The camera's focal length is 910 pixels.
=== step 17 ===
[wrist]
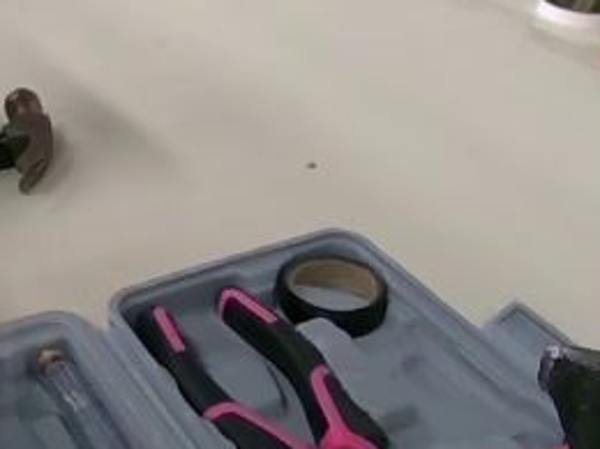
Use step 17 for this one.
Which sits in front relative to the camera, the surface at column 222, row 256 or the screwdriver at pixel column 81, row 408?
screwdriver at pixel column 81, row 408
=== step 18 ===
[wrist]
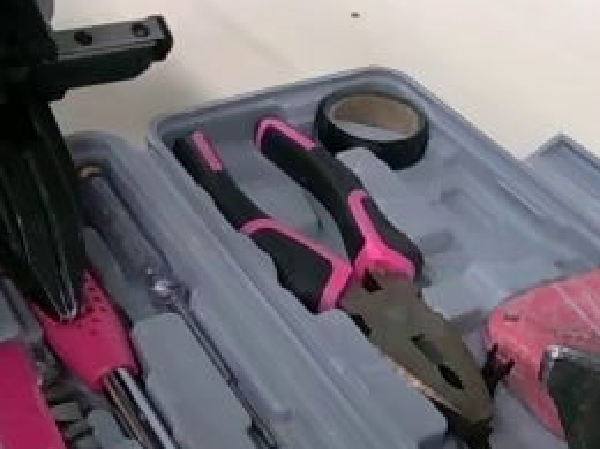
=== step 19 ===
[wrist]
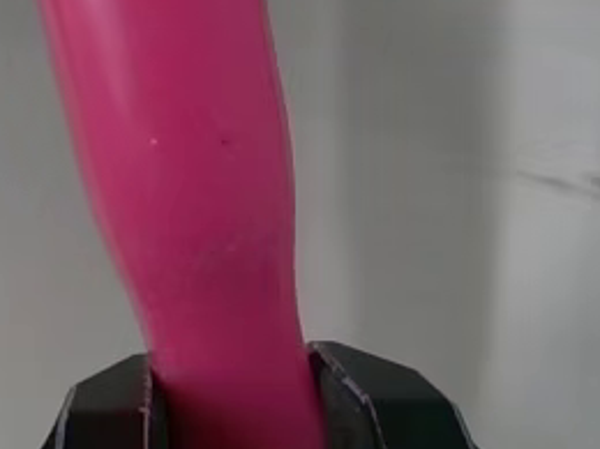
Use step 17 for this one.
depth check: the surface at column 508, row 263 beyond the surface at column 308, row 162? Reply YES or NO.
NO
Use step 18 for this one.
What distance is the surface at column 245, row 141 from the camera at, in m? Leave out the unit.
0.348
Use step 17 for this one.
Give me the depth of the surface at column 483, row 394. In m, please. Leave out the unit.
0.323
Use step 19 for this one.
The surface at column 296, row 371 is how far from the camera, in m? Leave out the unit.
0.088
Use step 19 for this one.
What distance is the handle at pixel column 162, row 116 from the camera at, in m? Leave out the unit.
0.080
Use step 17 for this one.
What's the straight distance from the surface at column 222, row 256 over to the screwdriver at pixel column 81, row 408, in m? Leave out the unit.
0.117
